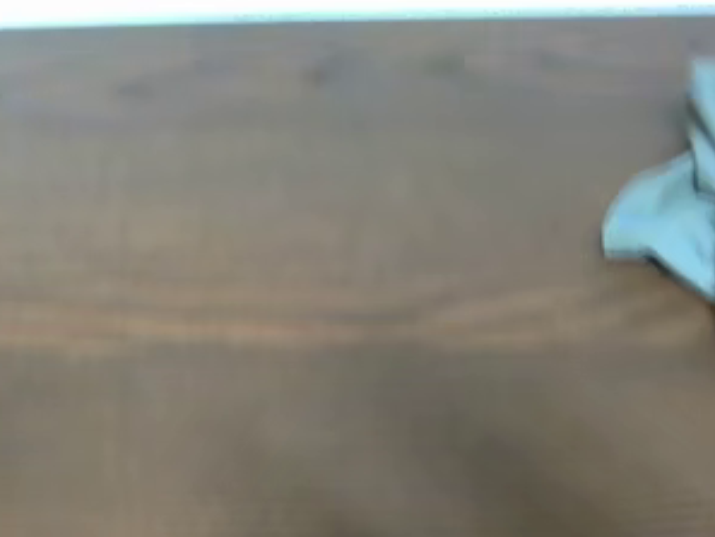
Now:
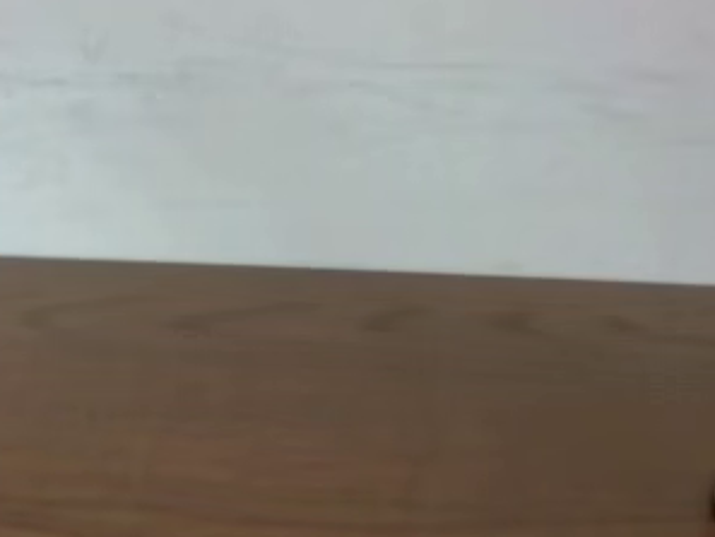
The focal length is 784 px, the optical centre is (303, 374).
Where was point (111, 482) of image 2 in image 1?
[91, 256]
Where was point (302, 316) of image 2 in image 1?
[243, 73]
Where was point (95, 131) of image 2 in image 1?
out of view
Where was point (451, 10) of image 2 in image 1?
out of view
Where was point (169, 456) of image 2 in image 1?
[137, 228]
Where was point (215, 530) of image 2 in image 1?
[185, 292]
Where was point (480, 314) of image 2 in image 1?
[413, 58]
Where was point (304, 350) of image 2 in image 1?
[248, 110]
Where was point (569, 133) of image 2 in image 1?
out of view
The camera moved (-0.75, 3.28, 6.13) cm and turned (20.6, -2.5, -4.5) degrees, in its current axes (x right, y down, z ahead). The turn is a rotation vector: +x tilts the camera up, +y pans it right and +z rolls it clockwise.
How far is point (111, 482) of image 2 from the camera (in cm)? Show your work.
Match in image 1: (91, 256)
Lens distortion: small
With the camera's turn undone = (91, 256) rotated by (-20.6, 2.5, 4.5) degrees = (125, 526)
Parallax in y = 526 - 482 = 44 px
Pixels from centre = 526 - 374 = 152 px
Depth = (focal length × move down - pixels from centre × move ahead) / parallax = (784 × 3.28 - 152 × 6.13) / 44 = (2571.52 - 931.76) / 44 = 1639.76 / 44 = 37.3 cm
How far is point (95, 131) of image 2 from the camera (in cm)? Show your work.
Match in image 1: out of view, so can't triangulate
Depth ≈ 57.7 cm
